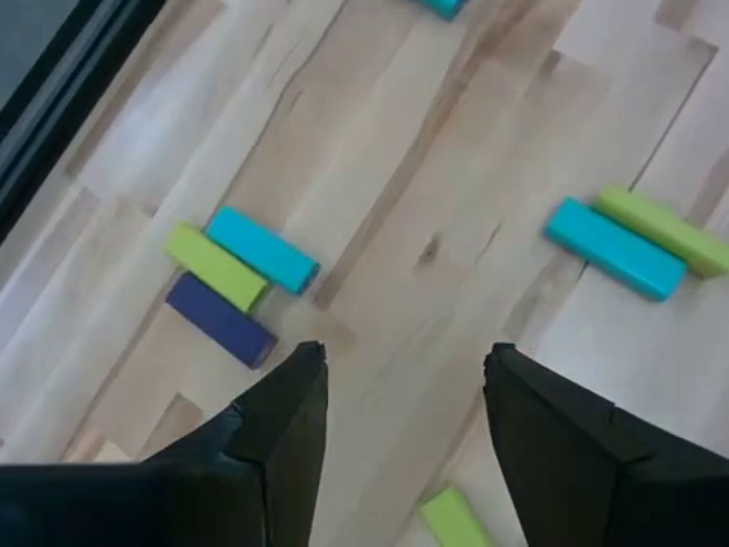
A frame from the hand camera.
Input: To centre the dark purple block at (239, 333) in view, should the wrist camera pan left or right?
Output: Left
Input: If the image were rotated 180 degrees, which side of the yellow-green bar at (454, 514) would the yellow-green block at (711, 257) be on, left or right?
Output: Left
Input: To hold on to the dark purple block at (239, 333) with a single half-width crop, which side should I cut away, left or right?
Output: Right
Input: After a horizontal flip of the image, would the yellow-green bar sit on the right side of the cyan block at (620, 251)?
Output: Yes
